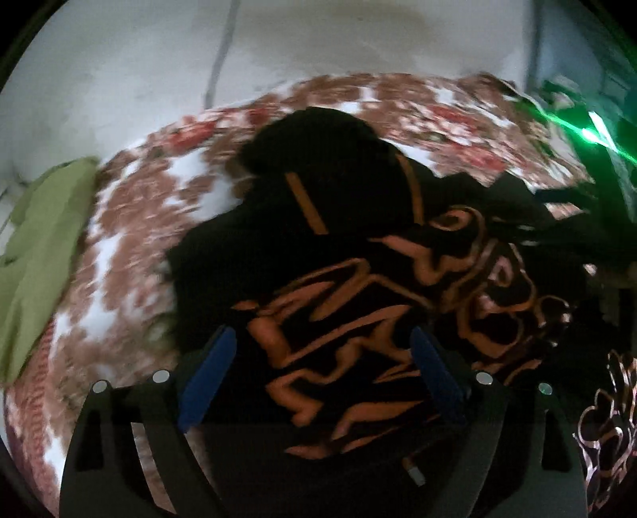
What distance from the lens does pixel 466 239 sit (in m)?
0.211

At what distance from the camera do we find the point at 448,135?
472 mm

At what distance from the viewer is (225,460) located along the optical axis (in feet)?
0.435

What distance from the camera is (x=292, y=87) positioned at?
1.705 feet

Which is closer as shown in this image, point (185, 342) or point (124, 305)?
point (185, 342)

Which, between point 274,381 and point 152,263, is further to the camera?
point 152,263

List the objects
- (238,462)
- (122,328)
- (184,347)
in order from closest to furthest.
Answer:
(238,462) < (184,347) < (122,328)

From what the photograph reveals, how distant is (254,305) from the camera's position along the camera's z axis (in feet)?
0.651

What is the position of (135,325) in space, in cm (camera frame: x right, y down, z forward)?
(-22.0, 7.4, 22.0)

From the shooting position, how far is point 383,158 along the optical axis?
314mm

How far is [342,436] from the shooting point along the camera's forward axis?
0.451 ft

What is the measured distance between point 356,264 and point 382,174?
15.7cm

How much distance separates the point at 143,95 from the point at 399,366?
2.478 ft

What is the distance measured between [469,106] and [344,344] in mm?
807

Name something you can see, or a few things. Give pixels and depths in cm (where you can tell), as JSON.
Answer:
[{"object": "floral bedspread", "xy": [131, 222], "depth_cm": 33.1}, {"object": "black hoodie", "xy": [318, 247], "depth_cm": 24.2}, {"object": "green cloth", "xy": [36, 255]}]

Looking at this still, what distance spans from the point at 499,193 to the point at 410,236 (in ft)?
0.601

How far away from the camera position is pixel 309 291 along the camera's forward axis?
20.3cm

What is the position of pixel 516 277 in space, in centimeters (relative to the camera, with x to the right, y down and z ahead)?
(20.9, 1.6, 20.3)
